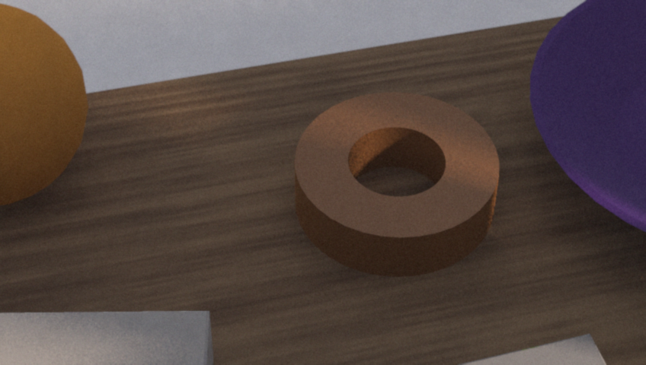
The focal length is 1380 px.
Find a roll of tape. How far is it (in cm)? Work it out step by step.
Location: (395, 222)
Edges: (295, 184), (497, 184)
Size in pixels = 497 − 295 = 202 px
Actual size ≈ 6.5 cm
Distance from the camera = focal length × actual size ÷ size in pixels = 1380 × 6.5 ÷ 202 = 44.4 cm
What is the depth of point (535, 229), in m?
0.46
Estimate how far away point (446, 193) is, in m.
0.44
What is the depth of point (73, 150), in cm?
45.0
